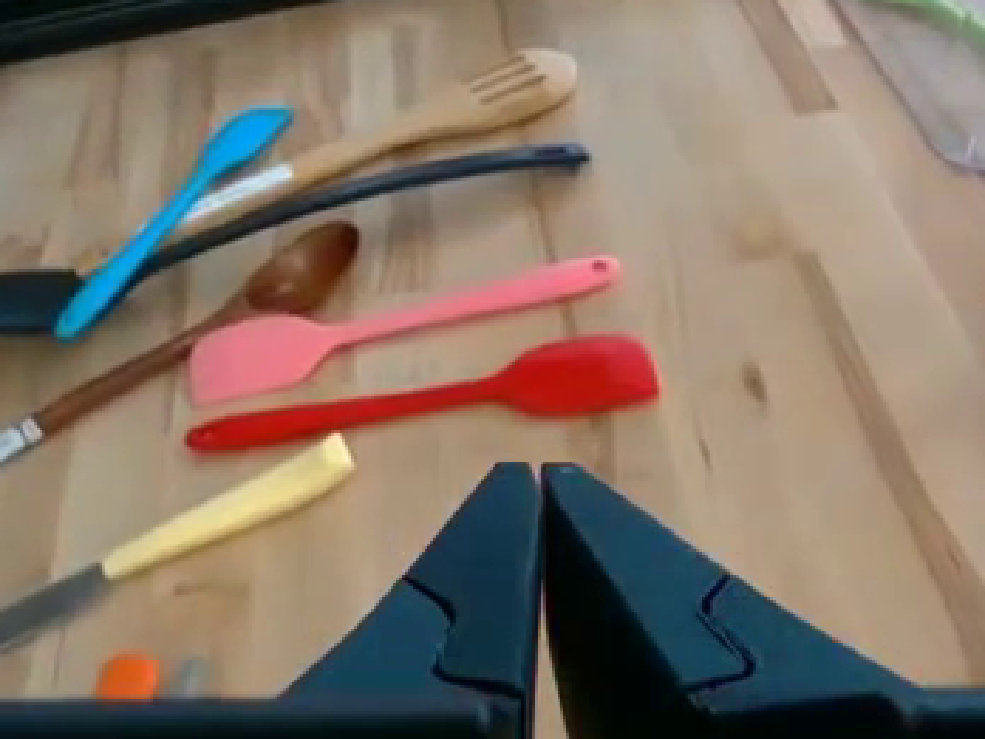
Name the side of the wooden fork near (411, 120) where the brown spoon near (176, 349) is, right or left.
left
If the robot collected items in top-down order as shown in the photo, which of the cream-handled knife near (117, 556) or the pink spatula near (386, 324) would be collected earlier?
the pink spatula
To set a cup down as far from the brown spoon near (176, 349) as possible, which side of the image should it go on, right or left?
right
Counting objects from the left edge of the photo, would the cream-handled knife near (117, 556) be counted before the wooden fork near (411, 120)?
yes
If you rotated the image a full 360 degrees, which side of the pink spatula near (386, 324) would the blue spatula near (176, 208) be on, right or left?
left
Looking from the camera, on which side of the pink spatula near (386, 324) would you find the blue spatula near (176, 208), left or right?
left
